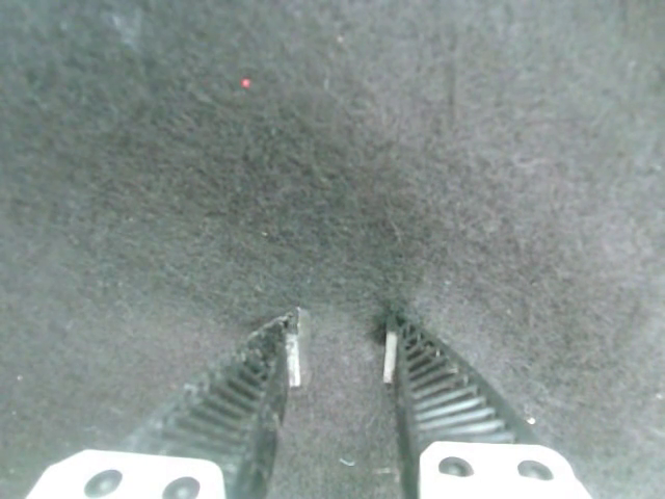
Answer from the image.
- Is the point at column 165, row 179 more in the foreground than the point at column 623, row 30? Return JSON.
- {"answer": false}
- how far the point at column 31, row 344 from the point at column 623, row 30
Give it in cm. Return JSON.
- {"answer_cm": 17.6}
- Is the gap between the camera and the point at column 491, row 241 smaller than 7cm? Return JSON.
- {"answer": false}
